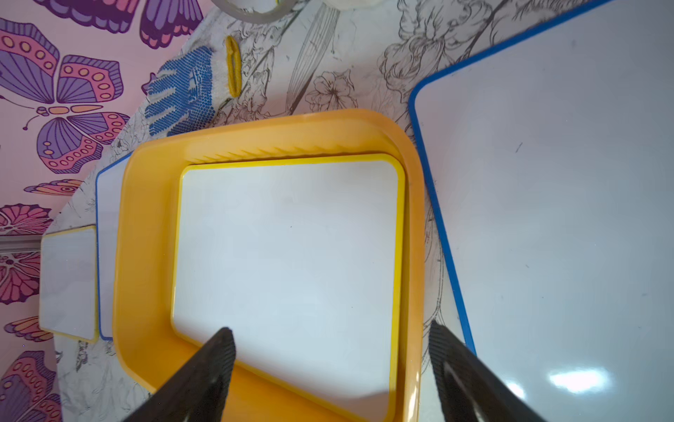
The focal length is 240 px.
Question: How much greater is the camera distance to the shallow yellow-orange plastic storage box @ (142, 255) than to point (352, 249)? Reply in plain English.
Answer: The extra depth of the shallow yellow-orange plastic storage box @ (142, 255) over point (352, 249) is 3.6 inches.

Question: I need to know: is point (491, 204) nearer the camera than point (85, 349) is? Return a boolean.
Answer: true

Question: Estimate how far the shallow yellow-orange plastic storage box @ (142, 255) lies from point (352, 249) in the physical scene. Reply in plain English.
Answer: distance from point (352, 249) to the shallow yellow-orange plastic storage box @ (142, 255) is roughly 11.0 inches

